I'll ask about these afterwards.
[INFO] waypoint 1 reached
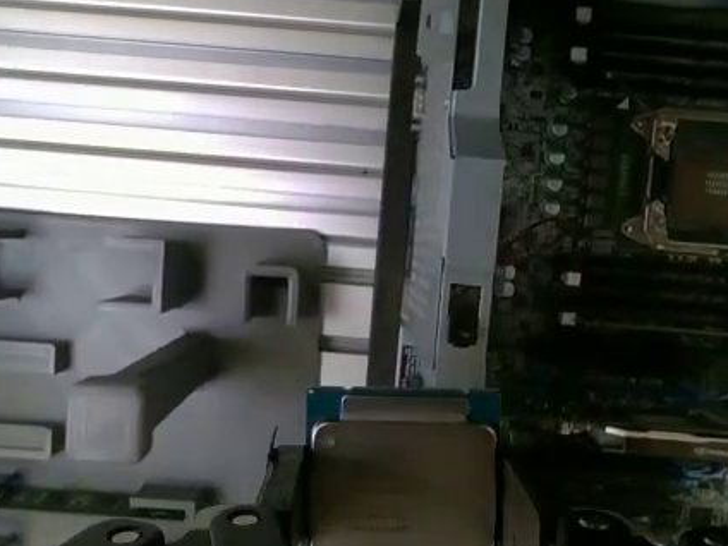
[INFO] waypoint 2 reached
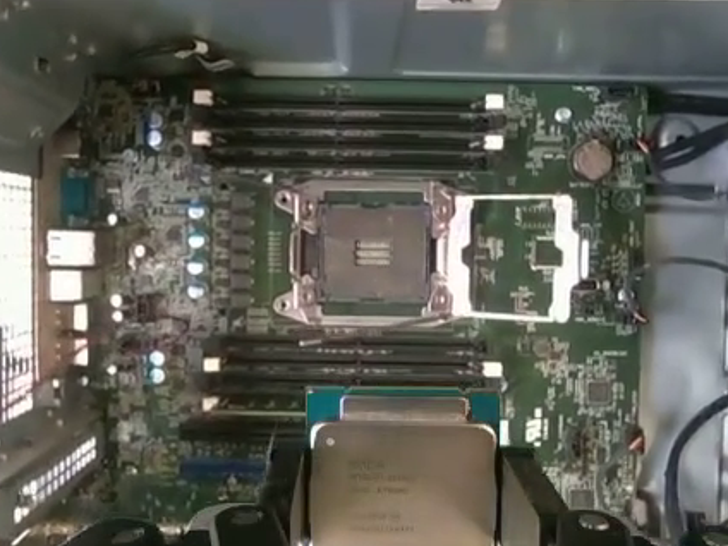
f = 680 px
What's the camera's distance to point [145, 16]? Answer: About 26.0 centimeters
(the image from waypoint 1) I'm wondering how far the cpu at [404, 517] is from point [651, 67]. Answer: About 30.0 centimeters
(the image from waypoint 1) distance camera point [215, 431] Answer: About 38.5 centimeters
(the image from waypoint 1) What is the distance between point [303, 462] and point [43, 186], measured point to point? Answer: About 30.2 centimeters
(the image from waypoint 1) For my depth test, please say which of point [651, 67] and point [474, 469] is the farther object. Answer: Point [651, 67]
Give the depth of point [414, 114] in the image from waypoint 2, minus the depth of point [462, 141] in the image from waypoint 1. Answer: 13.7 centimeters
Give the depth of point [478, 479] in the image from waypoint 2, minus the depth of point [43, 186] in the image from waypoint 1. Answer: -22.5 centimeters
